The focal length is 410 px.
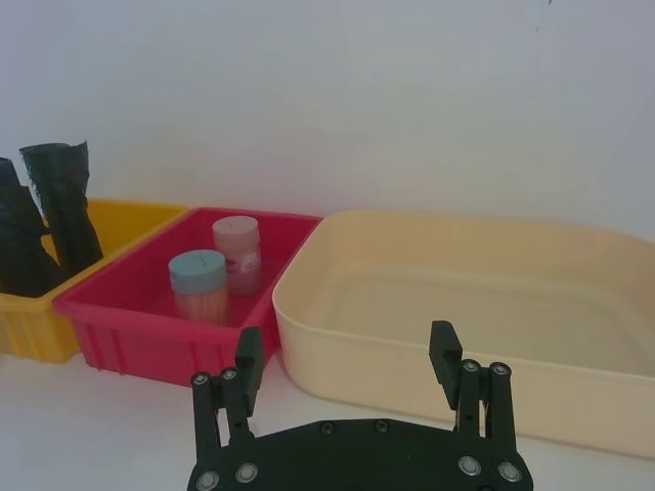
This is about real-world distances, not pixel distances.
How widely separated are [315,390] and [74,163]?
36.3cm

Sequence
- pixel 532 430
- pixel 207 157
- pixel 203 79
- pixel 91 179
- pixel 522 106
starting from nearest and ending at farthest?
pixel 532 430
pixel 522 106
pixel 203 79
pixel 207 157
pixel 91 179

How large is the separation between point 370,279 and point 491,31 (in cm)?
30.5

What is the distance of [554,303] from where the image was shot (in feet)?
1.476

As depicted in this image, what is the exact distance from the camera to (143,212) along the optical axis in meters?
0.544

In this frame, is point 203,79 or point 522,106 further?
point 203,79

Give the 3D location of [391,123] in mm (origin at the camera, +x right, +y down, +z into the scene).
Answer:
(76, -146, 485)

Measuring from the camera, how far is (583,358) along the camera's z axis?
36.9cm

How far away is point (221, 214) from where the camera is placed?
1.711 feet

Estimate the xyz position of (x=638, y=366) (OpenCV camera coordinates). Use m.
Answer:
(0.278, 0.109, 0.358)

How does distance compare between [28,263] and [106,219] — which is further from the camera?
[106,219]

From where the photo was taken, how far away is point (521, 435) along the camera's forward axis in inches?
11.33

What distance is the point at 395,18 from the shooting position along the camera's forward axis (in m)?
0.440

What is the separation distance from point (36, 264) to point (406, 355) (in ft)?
1.266

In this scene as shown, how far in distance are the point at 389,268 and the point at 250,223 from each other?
184 mm

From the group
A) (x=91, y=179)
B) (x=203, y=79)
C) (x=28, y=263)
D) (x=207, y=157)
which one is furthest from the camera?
(x=91, y=179)

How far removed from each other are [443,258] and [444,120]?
0.164 meters

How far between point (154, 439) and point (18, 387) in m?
0.145

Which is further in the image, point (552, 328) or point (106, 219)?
point (106, 219)

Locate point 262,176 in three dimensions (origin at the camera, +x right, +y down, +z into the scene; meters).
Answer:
(-0.088, -0.093, 0.548)

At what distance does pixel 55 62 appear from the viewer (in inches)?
21.60

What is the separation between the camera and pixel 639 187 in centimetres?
45.4

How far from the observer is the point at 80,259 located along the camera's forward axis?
1.560 feet
